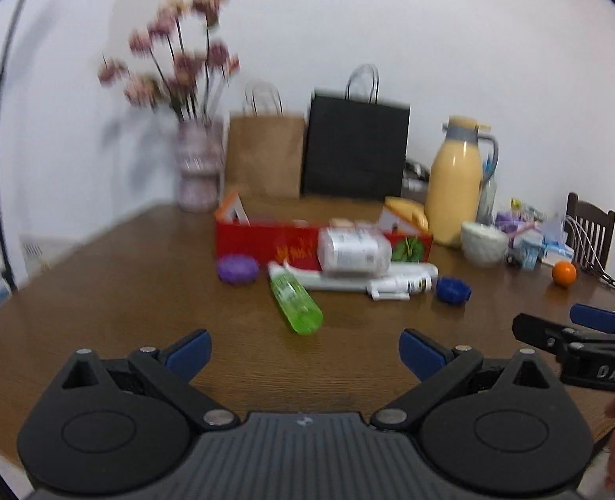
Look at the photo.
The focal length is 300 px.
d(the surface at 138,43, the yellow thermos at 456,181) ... 832 millimetres
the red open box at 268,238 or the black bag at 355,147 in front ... the red open box
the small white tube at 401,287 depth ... 369 millimetres
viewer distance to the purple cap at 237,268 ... 362 millimetres
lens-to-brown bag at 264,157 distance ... 732 millimetres
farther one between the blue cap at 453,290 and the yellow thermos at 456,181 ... the yellow thermos
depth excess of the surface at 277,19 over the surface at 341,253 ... 306 millimetres
